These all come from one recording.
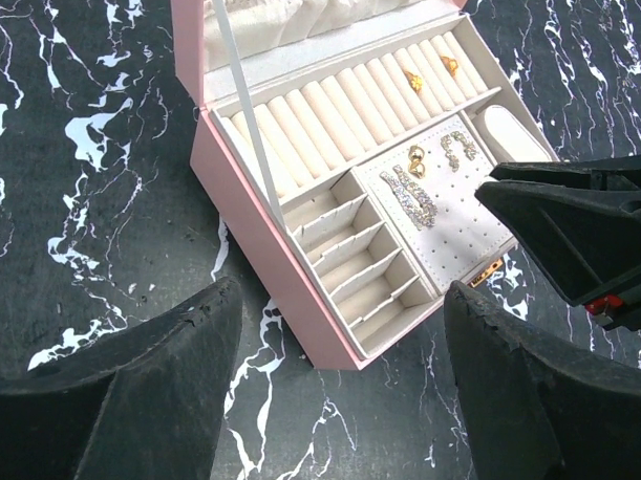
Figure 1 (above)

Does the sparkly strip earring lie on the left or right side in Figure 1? right
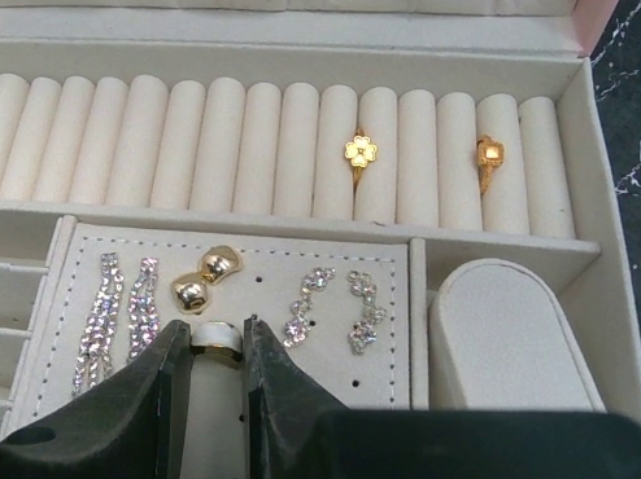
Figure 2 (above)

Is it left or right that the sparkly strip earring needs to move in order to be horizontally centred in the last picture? right
